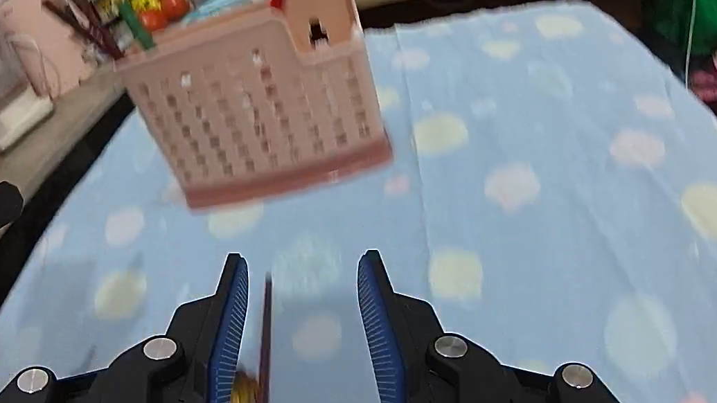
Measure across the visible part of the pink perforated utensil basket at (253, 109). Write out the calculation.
Real span ~ 17.8 cm
Opposite edges: (152, 136), (369, 64)
Span in pixels = sqrt((369 - 152)**2 + (136 - 64)**2) = 229 px
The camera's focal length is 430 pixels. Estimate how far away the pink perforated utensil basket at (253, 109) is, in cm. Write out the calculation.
Distance = focal length * real span / span in pixels = 430 * 17.8 / 229 = 33.4 cm
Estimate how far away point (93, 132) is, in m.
0.608
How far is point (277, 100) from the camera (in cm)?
30.8
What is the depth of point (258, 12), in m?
0.329
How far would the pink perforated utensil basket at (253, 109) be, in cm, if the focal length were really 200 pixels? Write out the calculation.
Distance = focal length * real span / span in pixels = 200 * 17.8 / 229 = 15.5 cm
